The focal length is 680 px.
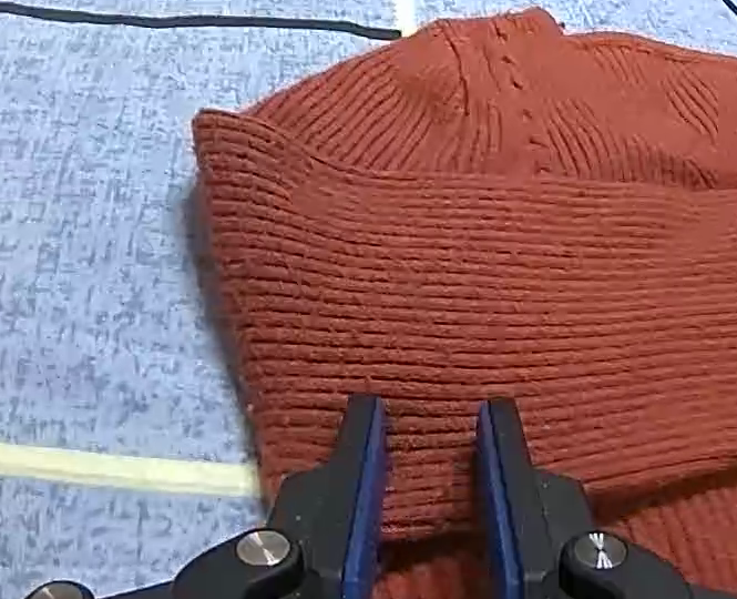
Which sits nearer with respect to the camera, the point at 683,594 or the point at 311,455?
the point at 683,594

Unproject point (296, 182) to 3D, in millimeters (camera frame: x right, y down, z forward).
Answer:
(-17, -26, 154)

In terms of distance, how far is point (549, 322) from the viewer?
0.460ft

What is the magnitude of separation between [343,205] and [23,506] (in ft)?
0.310

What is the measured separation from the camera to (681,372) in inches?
5.42

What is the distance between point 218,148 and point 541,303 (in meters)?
0.080

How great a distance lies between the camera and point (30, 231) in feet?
0.511

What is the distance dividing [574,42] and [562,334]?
0.142 meters

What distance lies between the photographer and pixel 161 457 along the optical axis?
129 mm

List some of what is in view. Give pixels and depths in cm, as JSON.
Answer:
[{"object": "rust-red knitted sweater", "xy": [656, 321], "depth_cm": 14.5}, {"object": "blue checked tablecloth", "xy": [80, 188], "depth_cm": 16.5}]

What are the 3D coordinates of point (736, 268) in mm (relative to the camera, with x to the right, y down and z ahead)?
(94, -6, 157)

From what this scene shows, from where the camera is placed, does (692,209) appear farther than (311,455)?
Yes

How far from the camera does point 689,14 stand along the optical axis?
0.862 ft

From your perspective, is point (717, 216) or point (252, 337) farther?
point (717, 216)

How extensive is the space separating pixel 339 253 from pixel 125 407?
0.055 meters

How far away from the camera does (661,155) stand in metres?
0.184

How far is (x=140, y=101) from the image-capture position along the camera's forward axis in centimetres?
18.8

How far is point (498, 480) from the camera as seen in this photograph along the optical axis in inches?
3.90
